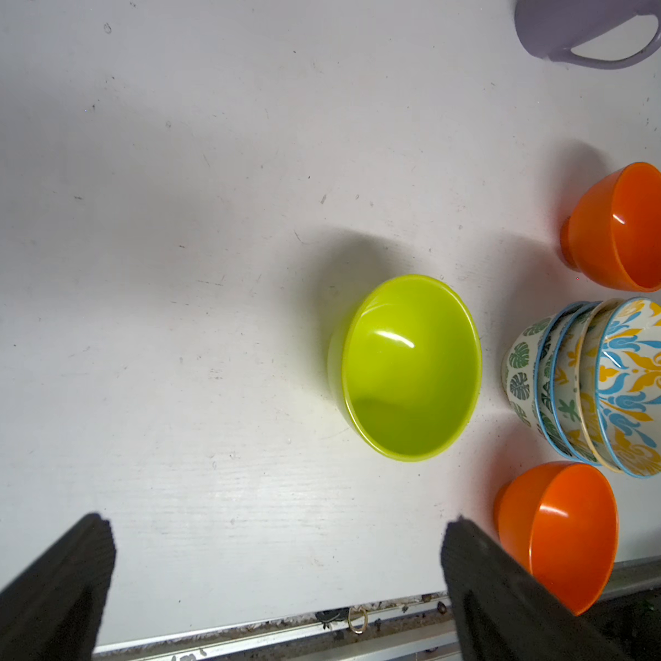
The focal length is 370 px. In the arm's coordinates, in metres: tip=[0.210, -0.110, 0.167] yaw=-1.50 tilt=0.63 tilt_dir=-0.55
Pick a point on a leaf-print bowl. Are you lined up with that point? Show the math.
Leaf-print bowl: at (524, 367)
Spot straight below the gripper: (186, 414)
Gap right in the image ≈ 0.260 m
Gap up in the image ≈ 0.024 m
Image right, in the arm's axes = (cos(yaw), sin(yaw)) = (cos(-1.50), sin(-1.50)) = (0.071, -0.997)
Image up, in the arm's axes = (-sin(yaw), cos(yaw)) = (0.997, 0.071)
Move = gap right · image right + gap up · image up = 0.260 · (0.071, -0.997) + 0.024 · (0.997, 0.071) = (0.042, -0.258) m
Target = tip + move = (0.210, -0.110) + (0.042, -0.258) = (0.252, -0.368) m
Distance to move = √(0.042² + (-0.258)²) = 0.261 m
Lined up (within 0.02 m)? 0.261 ≥ 0.02, so no
